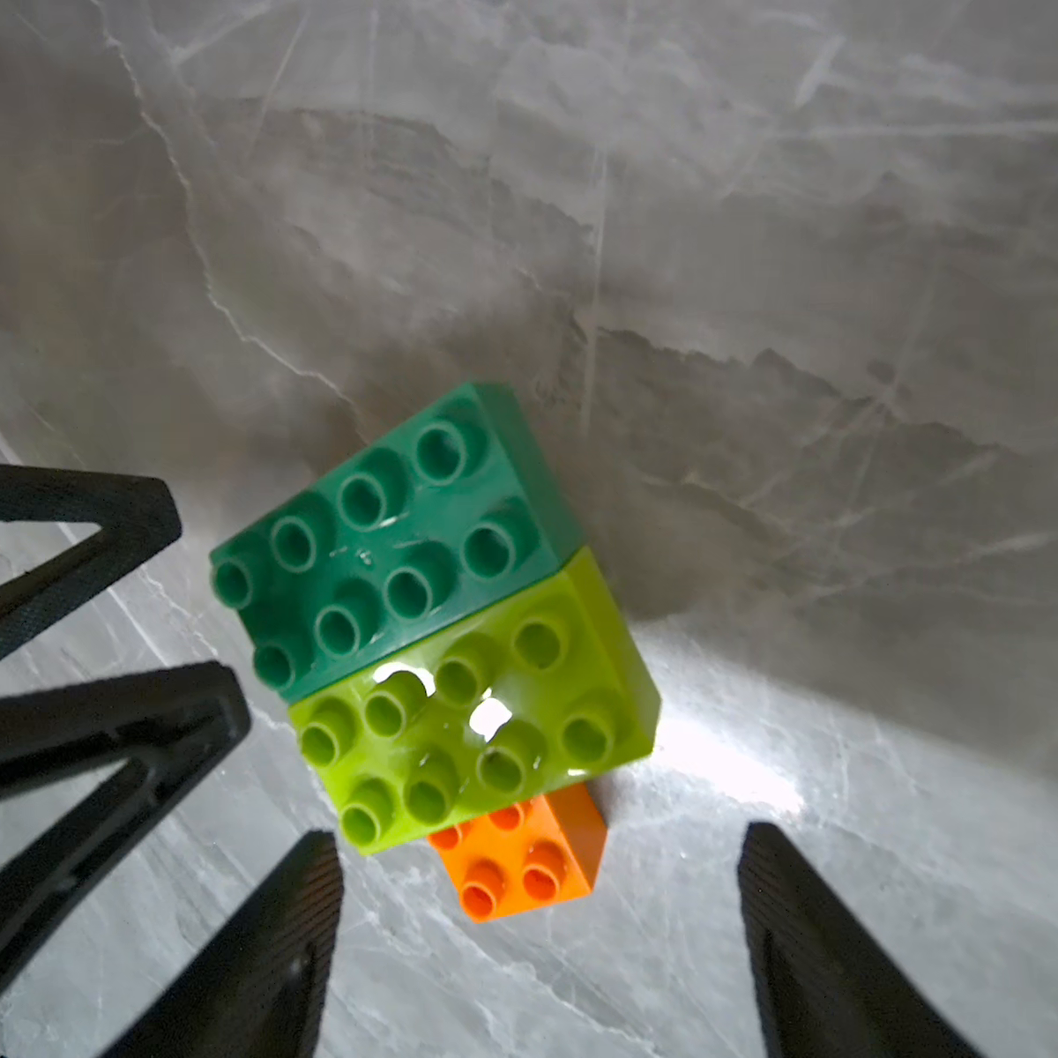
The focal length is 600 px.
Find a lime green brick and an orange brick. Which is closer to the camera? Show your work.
Lime green brick: pixel (507, 707), depth ~ 10.1 cm
Orange brick: pixel (525, 853), depth ~ 12.8 cm
Depths: 10.1 < 12.8
Answer: lime green brick
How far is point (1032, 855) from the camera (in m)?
0.116
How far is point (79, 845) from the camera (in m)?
0.087
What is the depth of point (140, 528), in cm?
13.9
